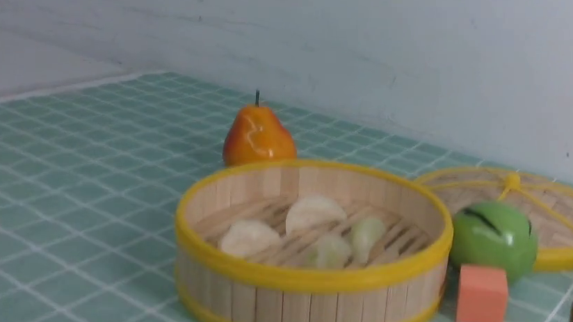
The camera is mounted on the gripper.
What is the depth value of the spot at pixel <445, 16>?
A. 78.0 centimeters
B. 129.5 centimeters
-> A
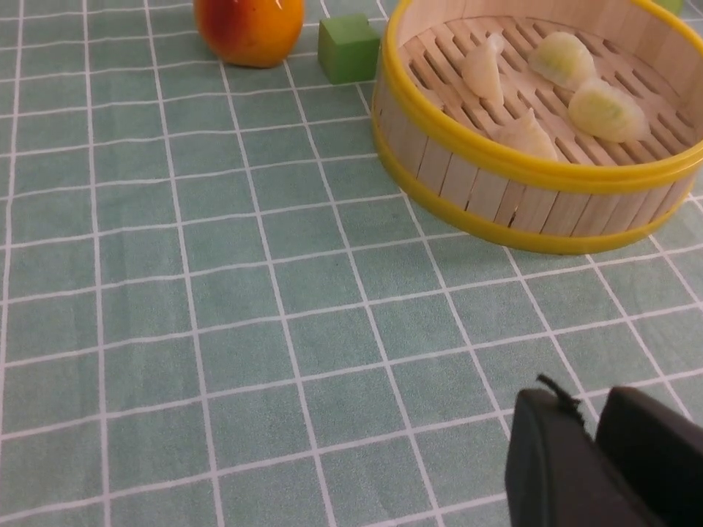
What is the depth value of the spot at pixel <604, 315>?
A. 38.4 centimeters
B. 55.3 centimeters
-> A
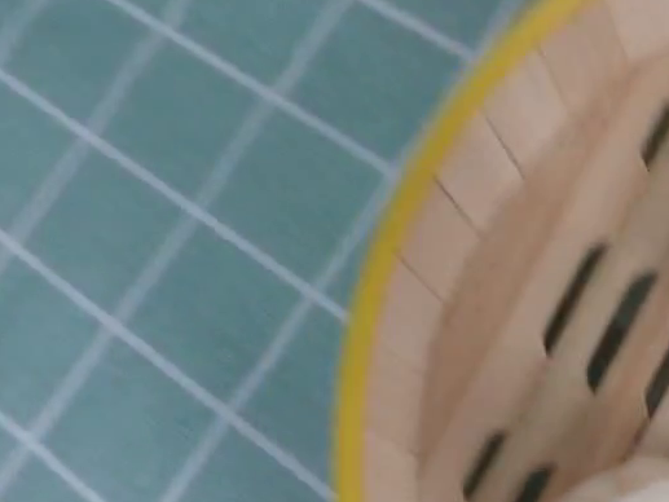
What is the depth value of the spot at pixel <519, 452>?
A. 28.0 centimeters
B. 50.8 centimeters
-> A
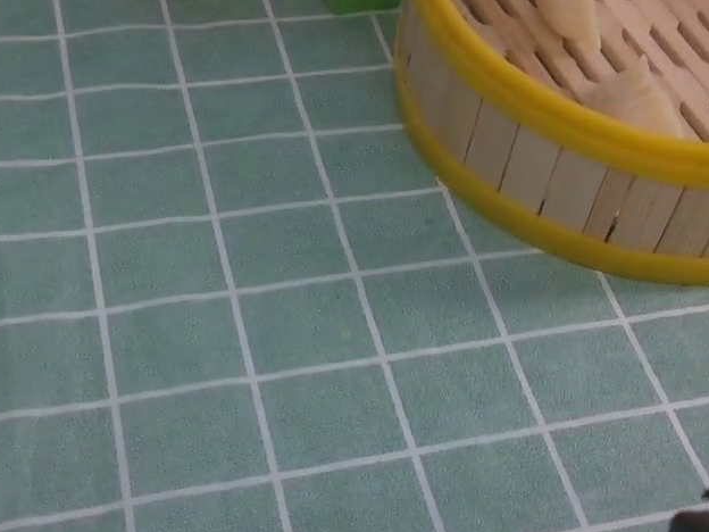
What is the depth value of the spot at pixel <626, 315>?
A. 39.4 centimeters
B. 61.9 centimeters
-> A
